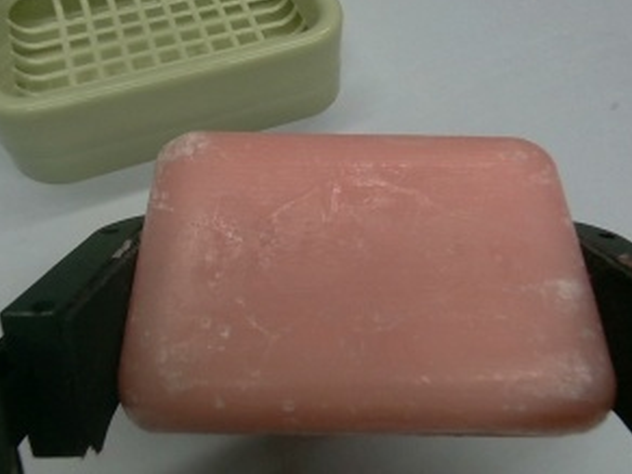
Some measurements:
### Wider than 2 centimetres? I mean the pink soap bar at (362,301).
Yes.

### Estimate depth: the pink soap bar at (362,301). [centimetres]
7.0 centimetres.

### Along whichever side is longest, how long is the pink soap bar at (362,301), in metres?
0.071 metres.

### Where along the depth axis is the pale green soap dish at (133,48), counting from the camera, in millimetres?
175 millimetres.

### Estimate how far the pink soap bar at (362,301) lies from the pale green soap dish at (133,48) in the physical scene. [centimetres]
14.8 centimetres.

